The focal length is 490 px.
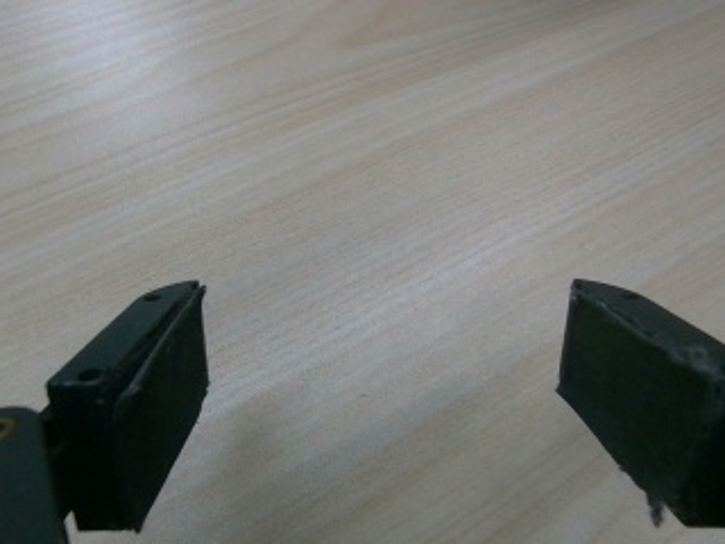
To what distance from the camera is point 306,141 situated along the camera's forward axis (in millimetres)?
159

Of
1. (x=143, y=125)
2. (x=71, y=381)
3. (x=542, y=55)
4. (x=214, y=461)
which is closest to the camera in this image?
(x=71, y=381)

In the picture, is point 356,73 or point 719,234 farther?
point 356,73

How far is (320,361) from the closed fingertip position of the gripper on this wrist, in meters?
0.02

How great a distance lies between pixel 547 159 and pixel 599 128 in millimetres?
26

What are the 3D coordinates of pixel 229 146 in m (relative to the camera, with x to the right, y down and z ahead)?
(-0.043, -0.040, 0.156)

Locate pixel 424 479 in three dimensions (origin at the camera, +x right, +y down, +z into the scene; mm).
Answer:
(14, 46, 110)

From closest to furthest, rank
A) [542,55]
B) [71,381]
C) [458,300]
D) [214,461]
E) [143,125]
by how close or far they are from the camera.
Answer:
[71,381] → [214,461] → [458,300] → [143,125] → [542,55]

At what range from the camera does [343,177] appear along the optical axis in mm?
152

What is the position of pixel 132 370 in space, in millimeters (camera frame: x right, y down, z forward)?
(-32, 14, 68)

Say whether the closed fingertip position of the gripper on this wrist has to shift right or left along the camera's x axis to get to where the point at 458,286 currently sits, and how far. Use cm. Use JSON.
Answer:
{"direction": "right", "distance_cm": 2.0}

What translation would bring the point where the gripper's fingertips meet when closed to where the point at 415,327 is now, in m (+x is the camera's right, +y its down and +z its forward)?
(0.008, 0.007, 0.015)

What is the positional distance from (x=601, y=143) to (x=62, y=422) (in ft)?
0.56

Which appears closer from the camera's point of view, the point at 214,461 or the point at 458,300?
the point at 214,461

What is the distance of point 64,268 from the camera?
0.13 meters

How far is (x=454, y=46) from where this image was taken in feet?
0.61

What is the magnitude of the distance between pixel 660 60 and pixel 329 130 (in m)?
0.13

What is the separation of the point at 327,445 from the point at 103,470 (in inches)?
2.26

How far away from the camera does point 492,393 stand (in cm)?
12.1

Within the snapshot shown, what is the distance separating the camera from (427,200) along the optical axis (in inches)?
5.88

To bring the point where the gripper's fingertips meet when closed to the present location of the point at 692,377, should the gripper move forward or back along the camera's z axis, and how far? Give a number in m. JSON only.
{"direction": "back", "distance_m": 0.050}

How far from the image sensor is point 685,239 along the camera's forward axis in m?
0.15

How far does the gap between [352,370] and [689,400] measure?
2.87 inches

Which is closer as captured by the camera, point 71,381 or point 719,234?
point 71,381

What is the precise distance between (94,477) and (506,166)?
13.9 cm

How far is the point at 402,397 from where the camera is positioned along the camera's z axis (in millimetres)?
119

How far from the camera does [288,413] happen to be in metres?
0.12
